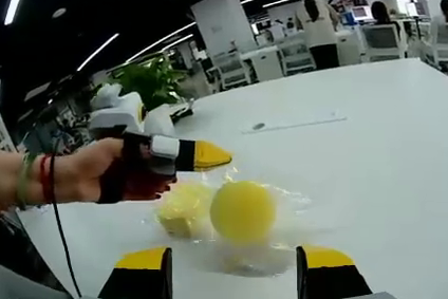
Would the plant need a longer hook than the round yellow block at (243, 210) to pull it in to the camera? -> Yes
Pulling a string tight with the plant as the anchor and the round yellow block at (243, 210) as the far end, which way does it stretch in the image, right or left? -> Right
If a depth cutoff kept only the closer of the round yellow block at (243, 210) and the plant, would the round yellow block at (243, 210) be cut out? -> No
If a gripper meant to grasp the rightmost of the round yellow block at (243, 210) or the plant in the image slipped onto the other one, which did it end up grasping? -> The plant
